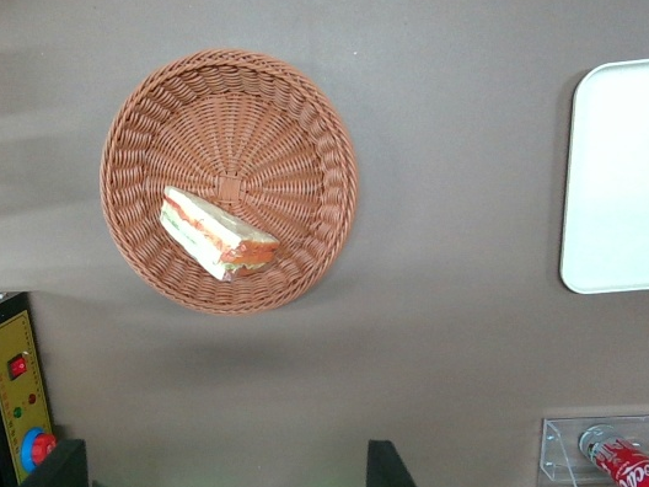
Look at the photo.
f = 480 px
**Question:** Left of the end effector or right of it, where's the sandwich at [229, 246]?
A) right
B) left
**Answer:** B) left

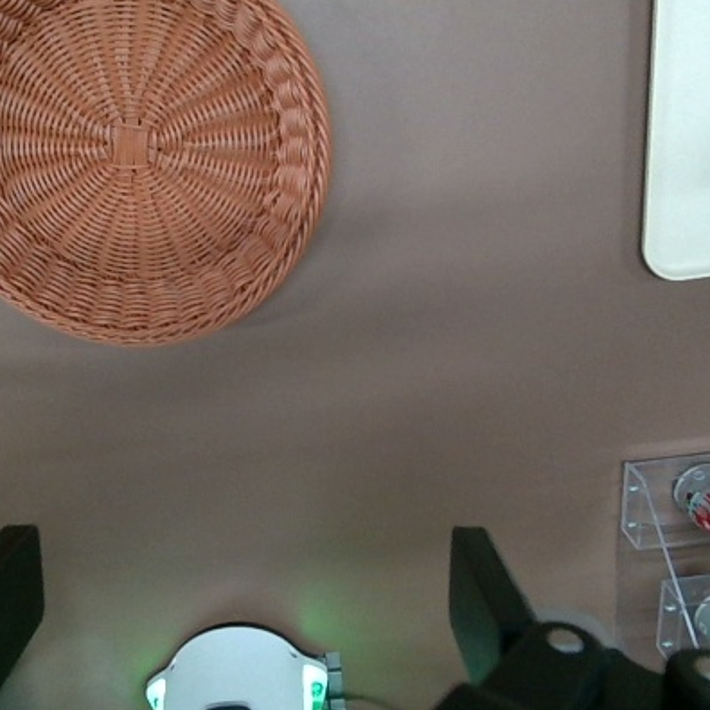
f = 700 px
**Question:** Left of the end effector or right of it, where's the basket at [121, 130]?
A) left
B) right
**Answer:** A) left

